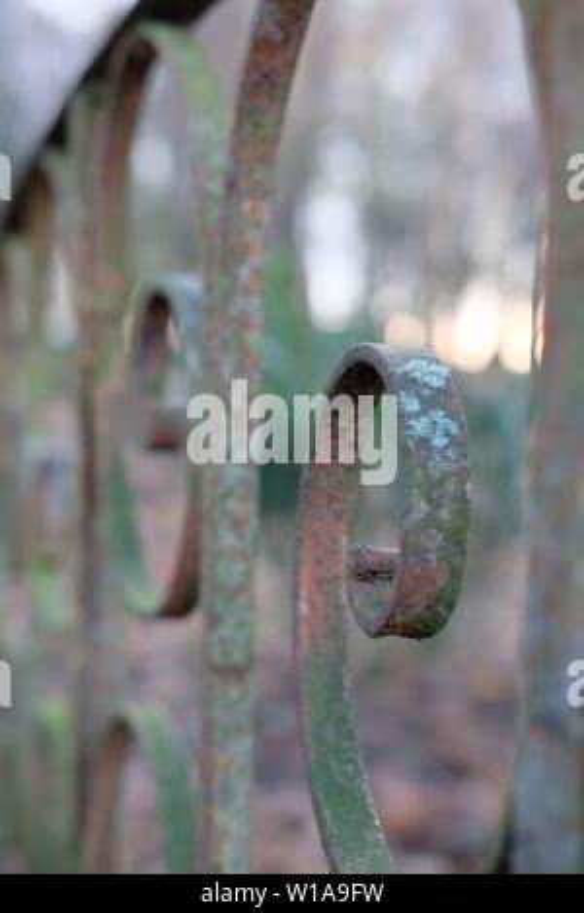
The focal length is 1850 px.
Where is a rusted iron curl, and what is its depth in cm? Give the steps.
Location: (374, 579)
Edge pixels: (331, 867), (413, 353)
Size in the image = √((413 − 331)² + (867 − 353)²) = 520 px
Actual size ≈ 14.0 cm
Depth = focal length × actual size / size in the image = 1850 × 14.0 / 520 = 49.8 cm
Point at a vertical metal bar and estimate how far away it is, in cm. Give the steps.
Location: (88, 466)
Edge pixels: (82, 828), (88, 86)
Size in the image = √((88 − 82)² + (828 − 86)²) = 742 px
Actual size ≈ 32.7 cm
Depth = focal length × actual size / size in the image = 1850 × 32.7 / 742 = 81.5 cm
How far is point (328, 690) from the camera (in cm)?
53.6
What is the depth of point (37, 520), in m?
1.01
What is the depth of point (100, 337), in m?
0.80
